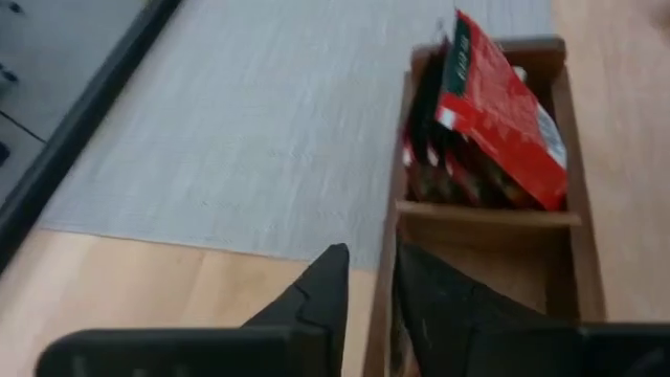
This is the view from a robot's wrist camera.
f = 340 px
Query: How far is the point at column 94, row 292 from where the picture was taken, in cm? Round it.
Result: about 21cm
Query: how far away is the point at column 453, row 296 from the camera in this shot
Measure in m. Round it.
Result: about 0.07m
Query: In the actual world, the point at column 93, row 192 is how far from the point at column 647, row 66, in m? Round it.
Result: about 0.39m
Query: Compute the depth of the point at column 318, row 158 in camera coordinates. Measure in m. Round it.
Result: about 0.23m
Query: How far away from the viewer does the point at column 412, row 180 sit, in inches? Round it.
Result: about 5in
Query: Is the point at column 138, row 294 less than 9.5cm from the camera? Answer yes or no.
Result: no
